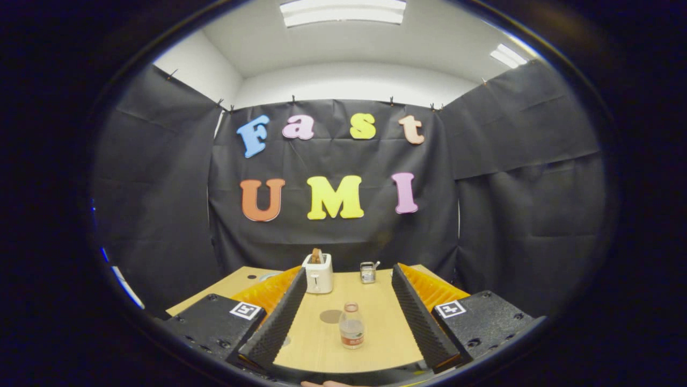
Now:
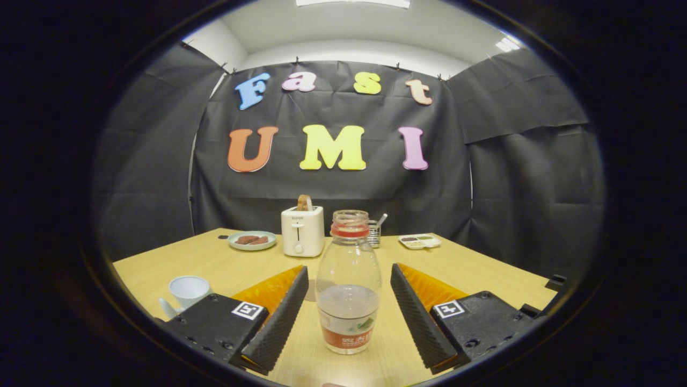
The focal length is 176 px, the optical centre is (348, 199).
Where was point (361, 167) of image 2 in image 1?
[360, 215]
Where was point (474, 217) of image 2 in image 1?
[461, 245]
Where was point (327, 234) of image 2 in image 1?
[334, 275]
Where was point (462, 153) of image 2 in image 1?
[451, 190]
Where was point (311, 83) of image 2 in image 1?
[310, 130]
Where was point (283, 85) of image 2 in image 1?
[283, 131]
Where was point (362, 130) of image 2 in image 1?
[359, 179]
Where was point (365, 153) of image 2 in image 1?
[363, 202]
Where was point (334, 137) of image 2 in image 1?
[335, 189]
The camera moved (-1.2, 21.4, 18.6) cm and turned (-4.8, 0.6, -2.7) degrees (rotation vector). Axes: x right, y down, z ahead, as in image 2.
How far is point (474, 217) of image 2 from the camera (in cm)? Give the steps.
In image 1: (461, 245)
Lens distortion: too large to triangulate
Depth by eye ≈ 93.8 cm
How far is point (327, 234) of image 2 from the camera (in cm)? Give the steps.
In image 1: (334, 275)
Lens distortion: too large to triangulate
Depth by eye ≈ 85.8 cm
